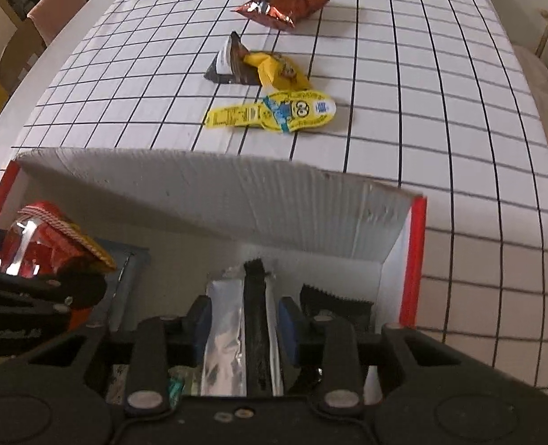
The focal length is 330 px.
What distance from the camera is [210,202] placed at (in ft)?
0.673

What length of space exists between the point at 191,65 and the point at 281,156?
18.1 cm

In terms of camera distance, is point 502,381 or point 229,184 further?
point 229,184

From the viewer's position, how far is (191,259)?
253 millimetres

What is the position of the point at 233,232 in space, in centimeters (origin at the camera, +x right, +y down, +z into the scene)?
(-2.9, 0.7, 24.0)

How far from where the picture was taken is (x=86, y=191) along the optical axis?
22.5 cm

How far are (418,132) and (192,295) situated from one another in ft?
0.788

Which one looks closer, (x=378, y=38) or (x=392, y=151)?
(x=392, y=151)

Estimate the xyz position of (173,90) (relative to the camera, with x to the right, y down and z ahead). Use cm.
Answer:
(-11.1, -14.9, 34.2)

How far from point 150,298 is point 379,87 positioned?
0.288 metres

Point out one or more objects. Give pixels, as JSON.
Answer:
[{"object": "black packet", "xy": [335, 308]}]

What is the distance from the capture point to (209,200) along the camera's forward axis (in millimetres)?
203

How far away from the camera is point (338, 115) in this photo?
0.970ft

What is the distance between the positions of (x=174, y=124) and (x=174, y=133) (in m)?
0.011

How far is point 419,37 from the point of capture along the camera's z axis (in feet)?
1.084

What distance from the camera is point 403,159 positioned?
268 millimetres

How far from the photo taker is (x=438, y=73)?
303 millimetres
